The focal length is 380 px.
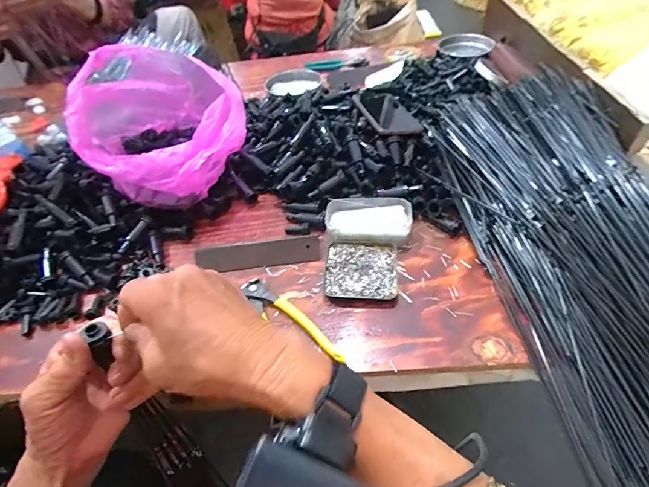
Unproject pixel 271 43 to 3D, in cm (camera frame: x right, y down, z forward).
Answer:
(-21.6, -80.7, 152.8)

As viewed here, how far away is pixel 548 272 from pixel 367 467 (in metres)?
0.346

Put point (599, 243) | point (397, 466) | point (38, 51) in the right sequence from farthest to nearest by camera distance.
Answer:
point (38, 51) → point (599, 243) → point (397, 466)

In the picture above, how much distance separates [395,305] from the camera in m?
0.469

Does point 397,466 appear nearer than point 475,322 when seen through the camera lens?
Yes

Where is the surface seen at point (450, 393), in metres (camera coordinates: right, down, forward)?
(0.342, 0.408, 1.028)

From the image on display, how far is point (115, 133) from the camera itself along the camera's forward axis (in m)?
0.645

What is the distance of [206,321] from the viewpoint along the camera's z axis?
22.4cm

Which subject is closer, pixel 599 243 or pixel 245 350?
pixel 245 350

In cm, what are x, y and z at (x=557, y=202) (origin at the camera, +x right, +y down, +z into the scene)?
(27.7, -4.9, 45.1)

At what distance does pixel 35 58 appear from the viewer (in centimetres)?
112.5

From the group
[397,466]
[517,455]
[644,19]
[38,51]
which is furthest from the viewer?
[644,19]

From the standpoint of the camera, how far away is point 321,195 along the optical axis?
23.09 inches

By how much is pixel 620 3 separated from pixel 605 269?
7.656 ft

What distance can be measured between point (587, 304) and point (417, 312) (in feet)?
0.594

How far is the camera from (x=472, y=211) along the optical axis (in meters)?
0.524

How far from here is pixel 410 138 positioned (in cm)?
61.7

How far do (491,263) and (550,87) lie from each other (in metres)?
0.278

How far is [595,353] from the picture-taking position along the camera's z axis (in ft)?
1.275

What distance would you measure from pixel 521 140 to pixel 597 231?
15.9cm

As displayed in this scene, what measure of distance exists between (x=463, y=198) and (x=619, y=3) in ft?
7.446

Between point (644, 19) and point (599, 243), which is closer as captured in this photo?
point (599, 243)

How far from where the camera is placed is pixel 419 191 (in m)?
0.560
